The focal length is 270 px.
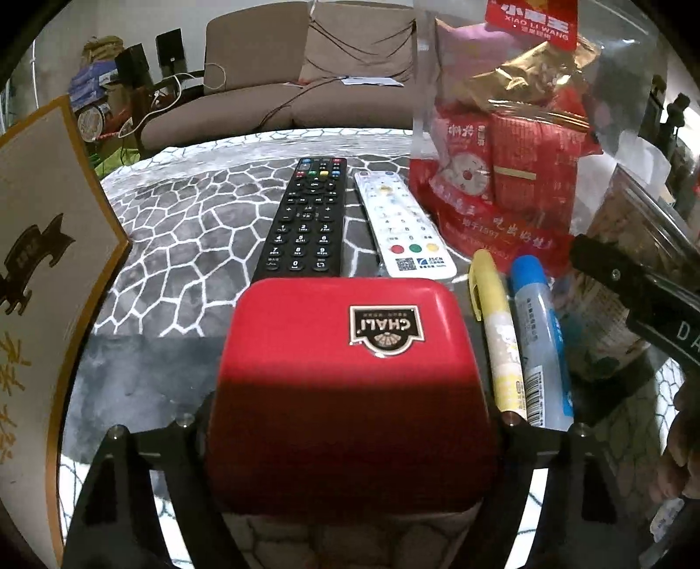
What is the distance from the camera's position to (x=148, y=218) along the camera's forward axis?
16.3cm

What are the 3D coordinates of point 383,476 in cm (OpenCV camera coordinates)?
(0.8, 4.3, 5.2)

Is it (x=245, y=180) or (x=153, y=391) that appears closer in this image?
(x=153, y=391)

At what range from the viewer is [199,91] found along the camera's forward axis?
916 millimetres

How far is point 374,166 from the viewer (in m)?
0.206

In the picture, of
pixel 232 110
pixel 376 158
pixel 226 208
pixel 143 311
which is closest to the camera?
pixel 143 311

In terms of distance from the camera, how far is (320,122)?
2.393ft

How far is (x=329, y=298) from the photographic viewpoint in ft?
0.272

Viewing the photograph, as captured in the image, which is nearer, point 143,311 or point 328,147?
point 143,311

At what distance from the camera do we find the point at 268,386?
2.53 inches

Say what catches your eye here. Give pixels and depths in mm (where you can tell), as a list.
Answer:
- red tin (350, 389): 64 mm
- white remote (402, 227)
- yellow marker (498, 342)
- cardboard box (40, 263)
- clear snack bag (503, 144)
- blue glue stick (538, 342)

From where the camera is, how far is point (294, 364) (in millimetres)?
69

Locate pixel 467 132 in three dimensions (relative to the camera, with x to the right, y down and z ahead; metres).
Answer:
(0.070, -0.096, 0.128)

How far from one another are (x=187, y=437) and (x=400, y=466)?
0.065 metres

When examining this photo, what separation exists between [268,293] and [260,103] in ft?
3.013

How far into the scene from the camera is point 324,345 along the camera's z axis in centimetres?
7.3

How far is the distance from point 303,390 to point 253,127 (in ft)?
3.018

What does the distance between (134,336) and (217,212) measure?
9.9 centimetres
